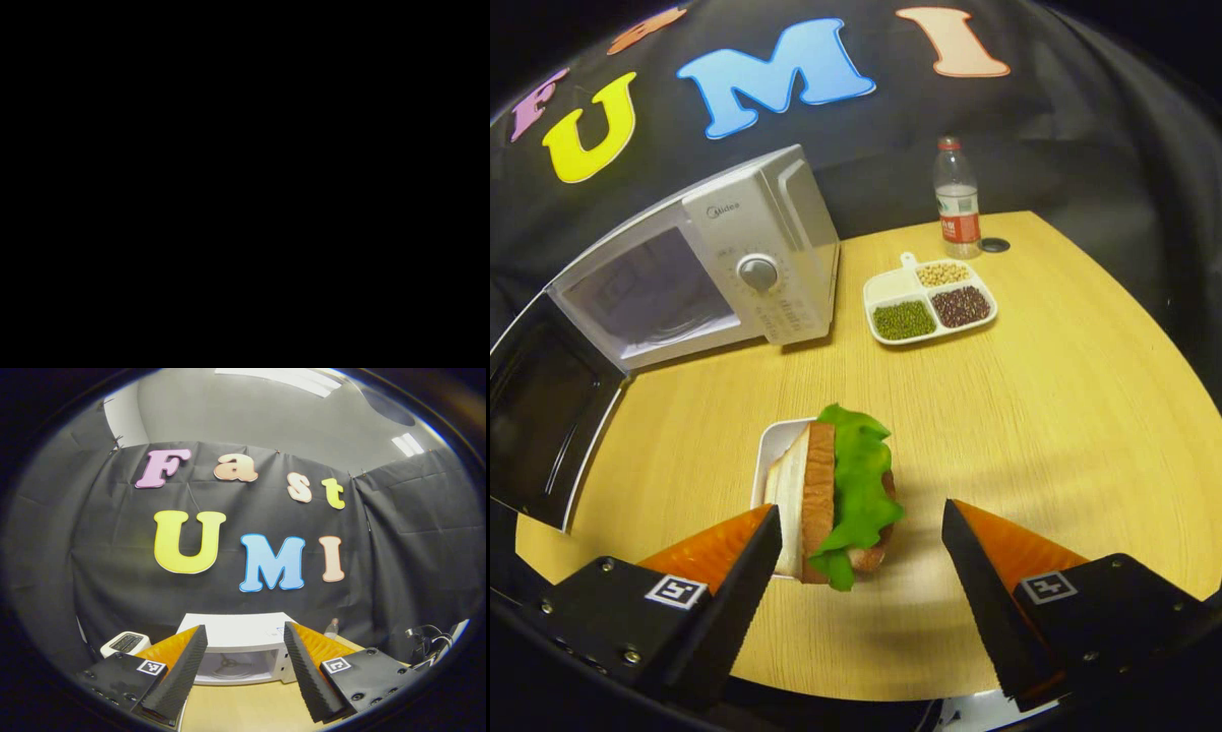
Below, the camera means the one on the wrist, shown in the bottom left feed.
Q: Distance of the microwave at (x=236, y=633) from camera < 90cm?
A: Yep
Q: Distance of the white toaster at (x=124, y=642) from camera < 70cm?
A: Yep
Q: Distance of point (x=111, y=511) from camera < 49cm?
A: Nope
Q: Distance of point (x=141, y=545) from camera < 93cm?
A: Yep
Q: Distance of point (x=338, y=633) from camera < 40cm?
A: Nope
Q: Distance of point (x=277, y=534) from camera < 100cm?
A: Yep
